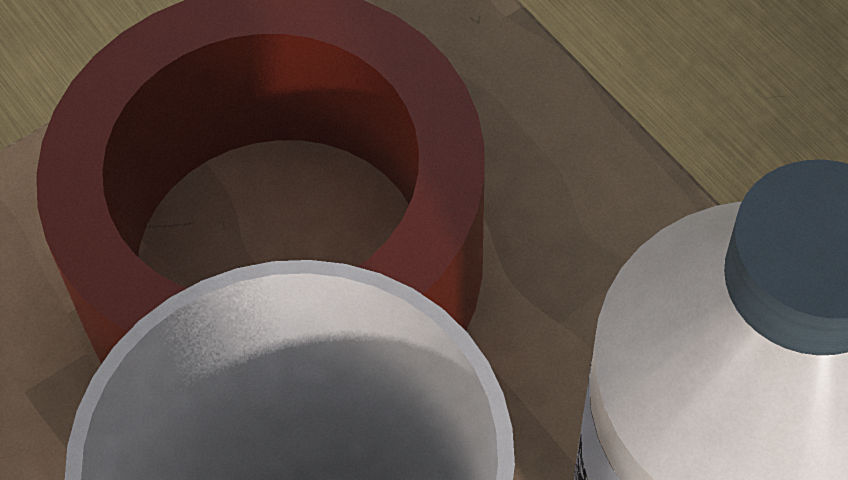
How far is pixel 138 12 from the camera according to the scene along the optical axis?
127.4 cm

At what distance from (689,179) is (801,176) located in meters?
0.174

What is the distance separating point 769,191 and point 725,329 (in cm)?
2.6

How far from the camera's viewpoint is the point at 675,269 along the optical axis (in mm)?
299

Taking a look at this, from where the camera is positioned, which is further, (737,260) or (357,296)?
(357,296)

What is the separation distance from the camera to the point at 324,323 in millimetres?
331

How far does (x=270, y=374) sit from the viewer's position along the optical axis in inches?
13.56

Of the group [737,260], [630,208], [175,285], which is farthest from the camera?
[630,208]

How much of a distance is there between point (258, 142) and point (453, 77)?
73mm

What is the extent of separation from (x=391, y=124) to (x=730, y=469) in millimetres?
165

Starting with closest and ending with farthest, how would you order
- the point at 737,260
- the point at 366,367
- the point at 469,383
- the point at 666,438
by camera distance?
the point at 737,260, the point at 666,438, the point at 469,383, the point at 366,367

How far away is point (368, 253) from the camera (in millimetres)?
438

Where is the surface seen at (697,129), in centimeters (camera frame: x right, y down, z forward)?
(20.0, -8.1, 120.8)

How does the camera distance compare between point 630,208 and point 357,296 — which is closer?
point 357,296

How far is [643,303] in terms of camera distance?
30.1cm

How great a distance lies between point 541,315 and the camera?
1.402ft

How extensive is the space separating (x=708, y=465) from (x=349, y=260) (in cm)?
16.7

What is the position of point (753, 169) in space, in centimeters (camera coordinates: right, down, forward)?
(23.7, -5.1, 119.0)

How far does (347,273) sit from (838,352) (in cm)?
9.6

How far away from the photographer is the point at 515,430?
0.411 metres

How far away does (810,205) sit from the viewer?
27.1cm

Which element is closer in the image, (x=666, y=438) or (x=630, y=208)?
(x=666, y=438)

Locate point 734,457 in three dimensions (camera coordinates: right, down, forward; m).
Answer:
(0.054, 0.038, 0.286)
